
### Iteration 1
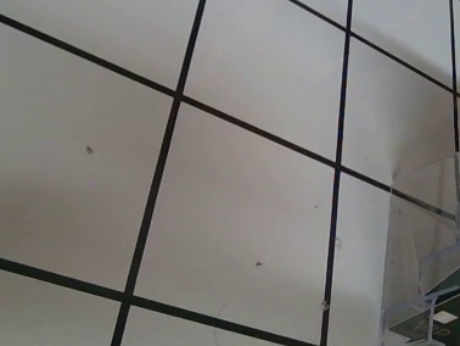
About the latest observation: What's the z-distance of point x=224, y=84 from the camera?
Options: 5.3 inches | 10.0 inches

10.0 inches

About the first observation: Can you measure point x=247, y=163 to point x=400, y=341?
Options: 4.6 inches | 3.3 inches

4.6 inches


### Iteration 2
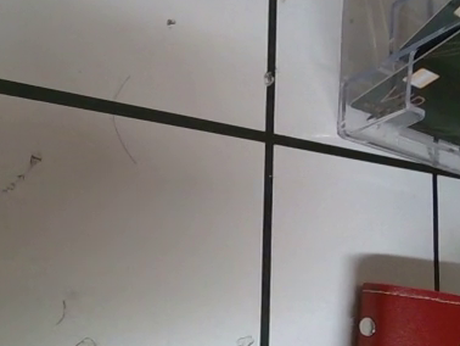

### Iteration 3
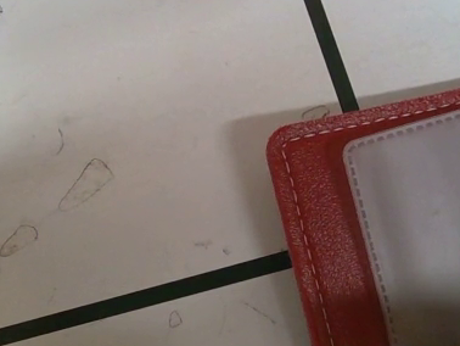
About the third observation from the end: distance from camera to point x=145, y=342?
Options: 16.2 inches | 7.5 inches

7.5 inches

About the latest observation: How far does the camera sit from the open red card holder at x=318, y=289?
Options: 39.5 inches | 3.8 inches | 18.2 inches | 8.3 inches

3.8 inches


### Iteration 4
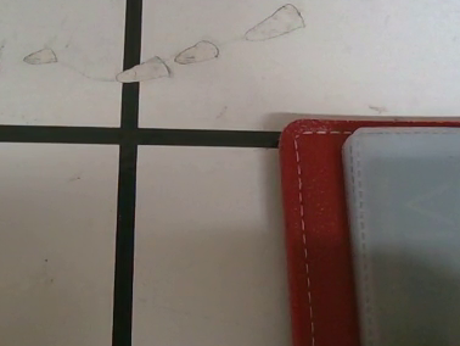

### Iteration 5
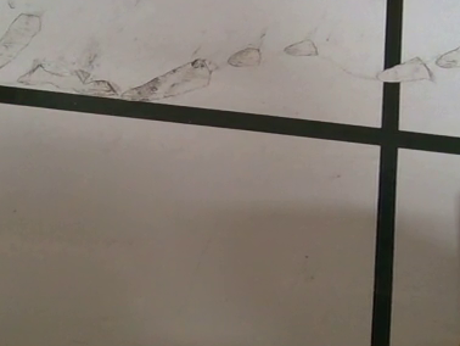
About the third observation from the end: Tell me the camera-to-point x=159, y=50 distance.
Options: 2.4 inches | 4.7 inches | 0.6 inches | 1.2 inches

4.7 inches

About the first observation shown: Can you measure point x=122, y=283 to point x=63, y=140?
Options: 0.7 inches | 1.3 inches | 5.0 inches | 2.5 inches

2.5 inches


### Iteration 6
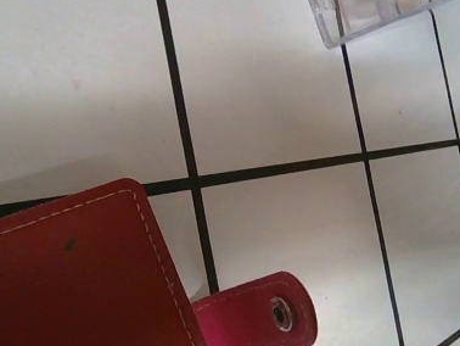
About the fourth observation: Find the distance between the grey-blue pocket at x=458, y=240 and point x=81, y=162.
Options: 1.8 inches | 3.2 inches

3.2 inches

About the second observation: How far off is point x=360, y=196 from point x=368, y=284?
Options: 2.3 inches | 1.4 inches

1.4 inches

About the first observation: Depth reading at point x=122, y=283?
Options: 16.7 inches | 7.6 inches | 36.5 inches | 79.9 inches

7.6 inches

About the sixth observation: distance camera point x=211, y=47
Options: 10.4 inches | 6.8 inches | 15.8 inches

6.8 inches

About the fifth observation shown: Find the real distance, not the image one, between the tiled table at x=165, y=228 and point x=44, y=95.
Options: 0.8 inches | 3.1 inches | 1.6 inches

1.6 inches

